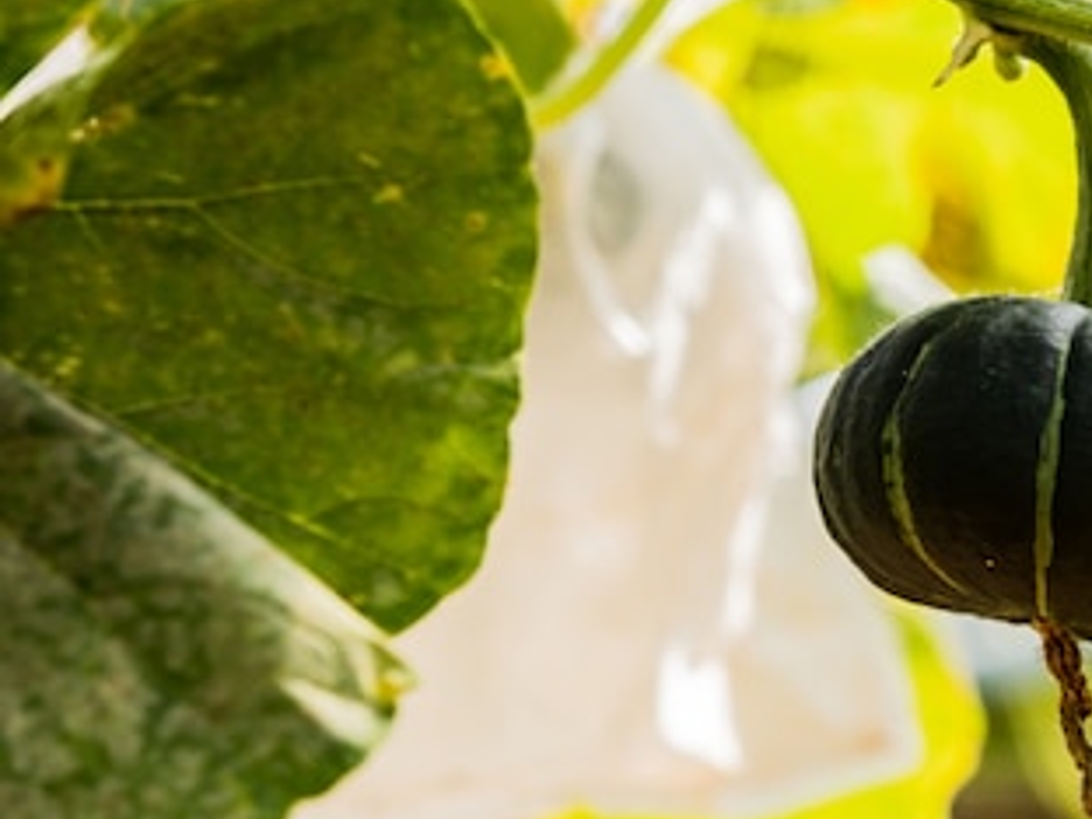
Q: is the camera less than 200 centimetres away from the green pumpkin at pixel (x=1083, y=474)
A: yes
